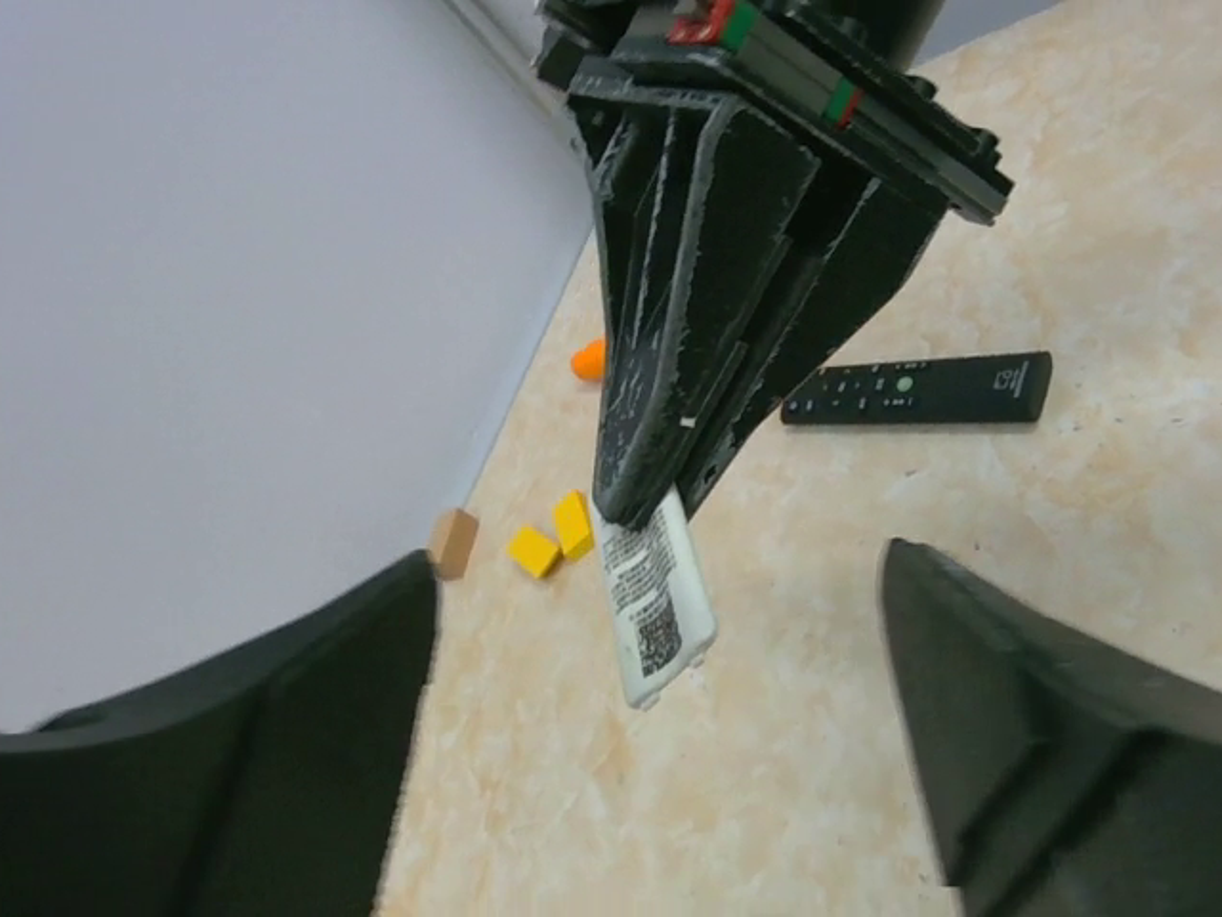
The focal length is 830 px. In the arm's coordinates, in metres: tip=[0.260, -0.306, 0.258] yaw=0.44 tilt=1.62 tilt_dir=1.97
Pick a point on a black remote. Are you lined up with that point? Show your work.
Black remote: pixel (970, 390)
Spot straight below the gripper: (676, 568)
Offset right in the image ≈ 0.020 m
Offset up in the image ≈ 0.225 m
Image right, in the arm's axes = (cos(yaw), sin(yaw)) = (cos(0.44), sin(0.44)) = (0.905, 0.426)
Image up, in the arm's axes = (-sin(yaw), cos(yaw)) = (-0.426, 0.905)
Move = offset right · image right + offset up · image up = 0.020 · (0.905, 0.426) + 0.225 · (-0.426, 0.905) = (-0.078, 0.212) m
New position = tip + move = (0.260, -0.306) + (-0.078, 0.212) = (0.182, -0.094) m
Distance to move = √((-0.078)² + 0.212²) = 0.226 m
Lined up (within 0.02 m)? 0.226 ≥ 0.02, so no
